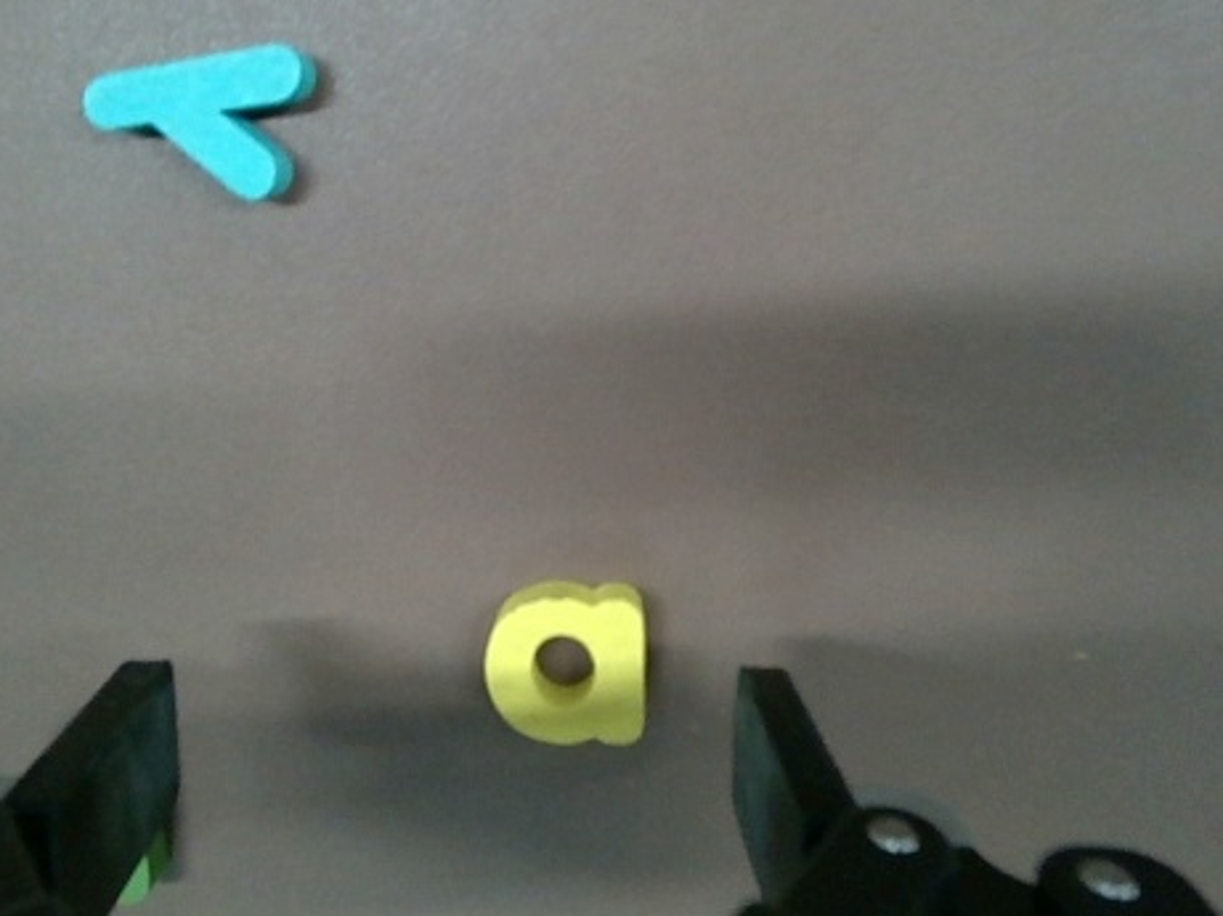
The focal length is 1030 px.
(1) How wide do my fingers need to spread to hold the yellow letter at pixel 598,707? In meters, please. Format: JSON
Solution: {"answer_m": 0.025}
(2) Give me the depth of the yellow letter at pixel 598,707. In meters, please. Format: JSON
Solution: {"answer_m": 0.161}
